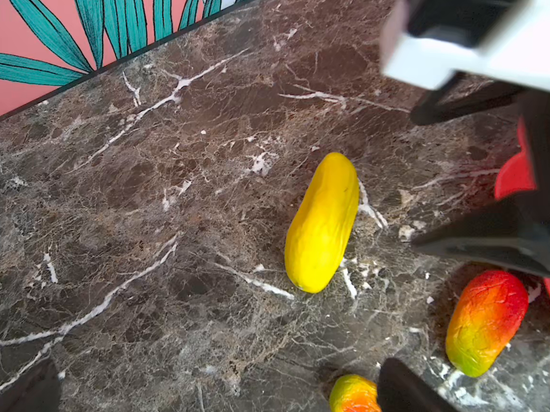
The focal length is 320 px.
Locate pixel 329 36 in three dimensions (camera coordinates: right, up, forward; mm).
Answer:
(69, 213, 442)

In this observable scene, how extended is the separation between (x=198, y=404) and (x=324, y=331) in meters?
0.13

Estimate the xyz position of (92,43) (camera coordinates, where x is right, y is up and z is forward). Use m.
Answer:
(-0.271, 0.227, 0.434)

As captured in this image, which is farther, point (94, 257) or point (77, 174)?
point (77, 174)

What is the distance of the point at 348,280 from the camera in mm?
324

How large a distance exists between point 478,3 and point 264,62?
0.34 metres

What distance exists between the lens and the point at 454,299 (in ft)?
1.04

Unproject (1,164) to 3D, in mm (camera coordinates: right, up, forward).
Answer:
(-381, 54, 390)

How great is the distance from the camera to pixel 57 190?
37.1cm

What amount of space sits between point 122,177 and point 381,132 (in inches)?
12.12

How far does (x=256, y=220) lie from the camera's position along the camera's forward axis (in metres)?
0.35

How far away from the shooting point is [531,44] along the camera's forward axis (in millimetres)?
133

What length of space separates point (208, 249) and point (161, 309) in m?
0.07

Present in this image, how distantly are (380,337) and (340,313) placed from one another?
0.04m

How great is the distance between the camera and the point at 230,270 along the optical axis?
32.9cm

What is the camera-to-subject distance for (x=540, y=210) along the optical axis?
15.9 cm

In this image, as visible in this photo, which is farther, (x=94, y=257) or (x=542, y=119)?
(x=94, y=257)

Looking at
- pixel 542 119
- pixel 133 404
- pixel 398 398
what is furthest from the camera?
pixel 133 404

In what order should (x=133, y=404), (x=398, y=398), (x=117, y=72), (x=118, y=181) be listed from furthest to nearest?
(x=117, y=72)
(x=118, y=181)
(x=133, y=404)
(x=398, y=398)

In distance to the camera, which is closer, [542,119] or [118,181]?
[542,119]

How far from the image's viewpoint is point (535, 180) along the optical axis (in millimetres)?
160

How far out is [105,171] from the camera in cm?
37.8

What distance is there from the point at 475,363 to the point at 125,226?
338 millimetres
